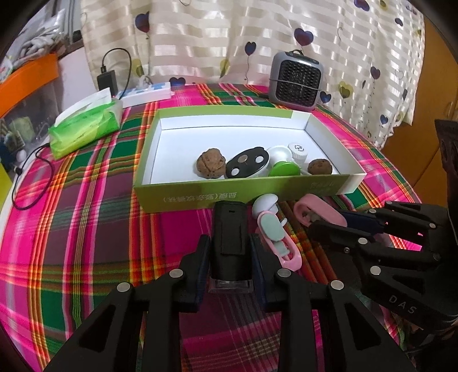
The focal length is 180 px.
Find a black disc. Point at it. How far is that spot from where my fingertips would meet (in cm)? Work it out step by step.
Where the fingertips would meet: at (228, 240), depth ≈ 13.1 cm
Black disc: at (248, 165), depth ≈ 16.7 cm
Ahead = object depth - fingertip depth = 16.7 - 13.1 = 3.6 cm
Right of the fingertips ≈ 1.8 cm
Down from the fingertips ≈ -6.2 cm
Total distance = √(ahead² + right² + down²) = √(3.6² + 1.8² + (-6.2)²) = 7.4 cm
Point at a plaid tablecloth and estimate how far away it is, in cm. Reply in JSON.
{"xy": [86, 228], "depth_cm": 12.5}
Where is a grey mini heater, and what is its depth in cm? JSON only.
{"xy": [297, 81], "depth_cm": 30.1}
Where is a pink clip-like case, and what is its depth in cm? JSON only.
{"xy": [317, 212], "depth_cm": 12.8}
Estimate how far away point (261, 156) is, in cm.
16.7
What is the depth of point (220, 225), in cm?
11.9
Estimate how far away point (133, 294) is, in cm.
6.2
